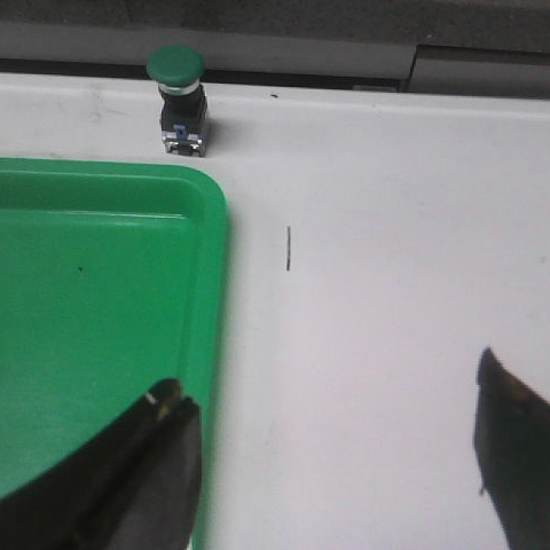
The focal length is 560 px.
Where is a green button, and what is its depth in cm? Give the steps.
Position in the image: (174, 65)
Edges: (147, 66), (204, 66)
Apparent size = 204 - 147 = 57 px
True size: about 3.7 cm
Distance from the camera = focal length * true size / apparent size = 560 * 3.7 / 57 = 36.4 cm
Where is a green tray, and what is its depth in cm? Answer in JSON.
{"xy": [91, 260], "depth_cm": 37.6}
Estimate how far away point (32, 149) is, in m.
0.424
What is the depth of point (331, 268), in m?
0.394
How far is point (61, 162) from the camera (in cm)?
38.2
